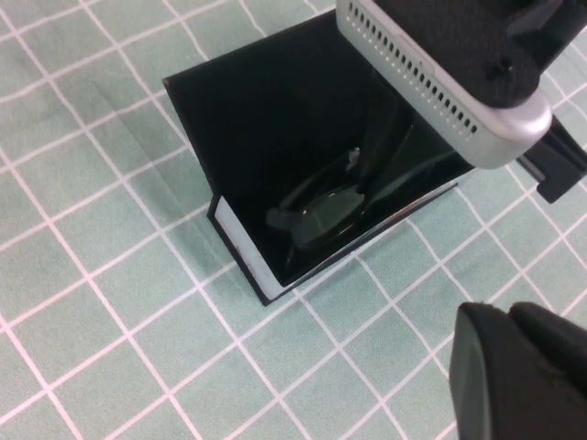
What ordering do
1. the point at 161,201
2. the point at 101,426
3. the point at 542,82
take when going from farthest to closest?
the point at 542,82, the point at 161,201, the point at 101,426

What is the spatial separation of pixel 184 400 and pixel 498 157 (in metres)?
0.21

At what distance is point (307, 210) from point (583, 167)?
14.4 cm

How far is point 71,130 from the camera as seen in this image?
13.49 inches

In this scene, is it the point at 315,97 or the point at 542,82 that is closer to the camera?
the point at 315,97

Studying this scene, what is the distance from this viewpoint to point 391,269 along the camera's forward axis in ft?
1.18

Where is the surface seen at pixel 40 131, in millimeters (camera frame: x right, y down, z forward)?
(-150, -58, 336)

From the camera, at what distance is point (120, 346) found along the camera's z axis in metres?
0.30

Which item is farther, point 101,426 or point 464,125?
point 101,426

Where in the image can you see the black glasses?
[316,206]

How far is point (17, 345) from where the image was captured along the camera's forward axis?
0.935 feet

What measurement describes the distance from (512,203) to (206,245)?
0.22m

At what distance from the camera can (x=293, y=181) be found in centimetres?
32.6

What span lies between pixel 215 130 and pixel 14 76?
0.14 metres

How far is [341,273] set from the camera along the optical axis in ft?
1.14

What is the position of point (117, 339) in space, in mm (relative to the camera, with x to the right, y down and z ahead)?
(-92, 60, 299)

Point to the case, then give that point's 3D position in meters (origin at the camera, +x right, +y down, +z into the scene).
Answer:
(243,252), at (-0.027, 0.014, 0.322)

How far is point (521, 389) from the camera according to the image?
76 millimetres

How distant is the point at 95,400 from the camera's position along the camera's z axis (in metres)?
0.28
